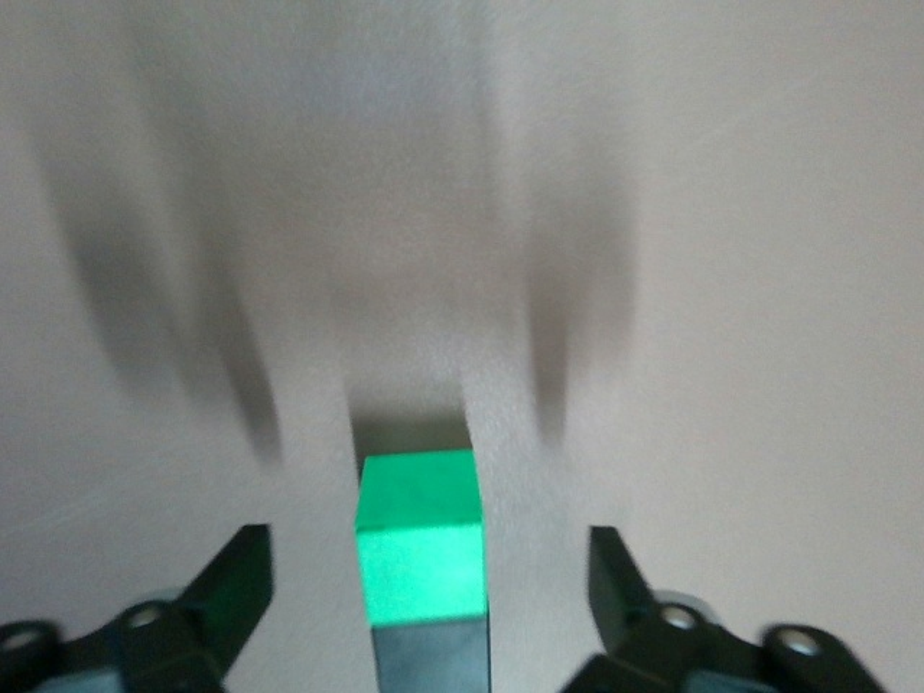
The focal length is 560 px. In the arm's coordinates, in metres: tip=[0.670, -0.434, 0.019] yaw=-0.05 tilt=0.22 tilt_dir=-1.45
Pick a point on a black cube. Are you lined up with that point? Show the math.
Black cube: at (429, 656)
Going straight down, the gripper lands at: (430, 564)
Error right in the image: about -0.001 m
Error up in the image: about -0.024 m
Image right, in the arm's axes = (cos(yaw), sin(yaw)) = (cos(-0.05), sin(-0.05)) = (0.999, -0.050)
Image up, in the arm's axes = (-sin(yaw), cos(yaw)) = (0.050, 0.999)
Move = error right * image right + error up * image up = -0.001 * (0.999, -0.050) + (-0.024) * (0.050, 0.999) = (-0.002, -0.024) m
Goal = tip + move = (0.670, -0.434) + (-0.002, -0.024) = (0.668, -0.458) m
Length of the move = sqrt((-0.002)^2 + (-0.024)^2) = 0.024 m
Lined up (within 0.02 m)? 0.024 >= 0.02, so no
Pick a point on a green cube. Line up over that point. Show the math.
Green cube: at (417, 552)
Going straight down, the gripper lands at: (430, 564)
Error right in the image: about -0.003 m
Error up in the image: about 0.017 m
Image right, in the arm's axes = (cos(yaw), sin(yaw)) = (cos(-0.05), sin(-0.05)) = (0.999, -0.050)
Image up, in the arm's axes = (-sin(yaw), cos(yaw)) = (0.050, 0.999)
Move = error right * image right + error up * image up = -0.003 * (0.999, -0.050) + 0.017 * (0.050, 0.999) = (-0.002, 0.017) m
Goal = tip + move = (0.670, -0.434) + (-0.002, 0.017) = (0.668, -0.417) m
Length of the move = sqrt((-0.002)^2 + 0.017^2) = 0.017 m
Lined up before moving (within 0.02 m)? 0.017 < 0.02, so yes
